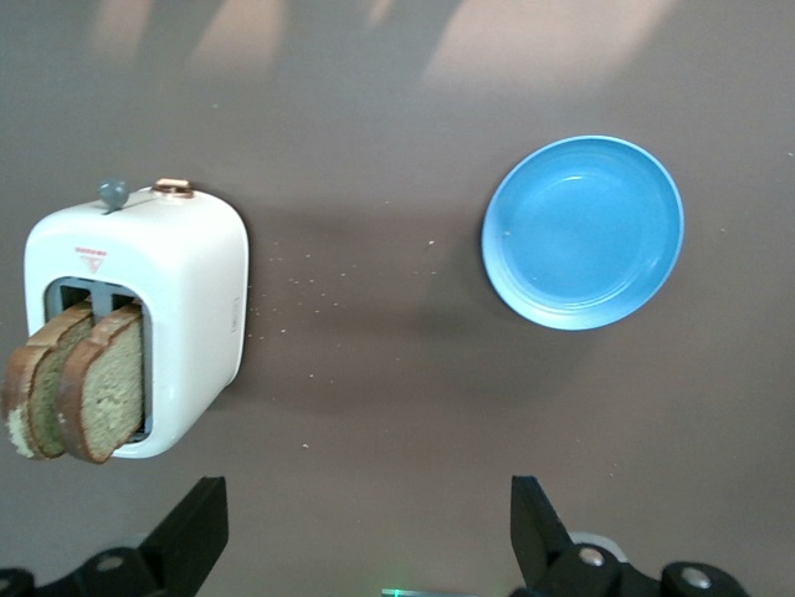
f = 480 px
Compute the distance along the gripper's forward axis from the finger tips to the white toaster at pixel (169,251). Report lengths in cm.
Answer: 22.0 centimetres
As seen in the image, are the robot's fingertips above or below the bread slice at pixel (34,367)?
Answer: Below
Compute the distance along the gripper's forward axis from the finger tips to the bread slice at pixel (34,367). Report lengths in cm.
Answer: 17.3 centimetres
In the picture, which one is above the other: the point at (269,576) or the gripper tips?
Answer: The gripper tips
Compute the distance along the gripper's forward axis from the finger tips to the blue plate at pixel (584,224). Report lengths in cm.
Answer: 34.6 centimetres
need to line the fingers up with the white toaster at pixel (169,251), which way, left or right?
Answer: Left
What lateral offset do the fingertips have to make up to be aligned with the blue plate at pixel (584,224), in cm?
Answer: Right by 19.9 centimetres
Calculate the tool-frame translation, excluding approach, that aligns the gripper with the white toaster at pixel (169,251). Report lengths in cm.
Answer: Left by 17.3 centimetres, then up by 8.4 centimetres
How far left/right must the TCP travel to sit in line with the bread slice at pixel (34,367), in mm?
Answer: Left by 250 millimetres
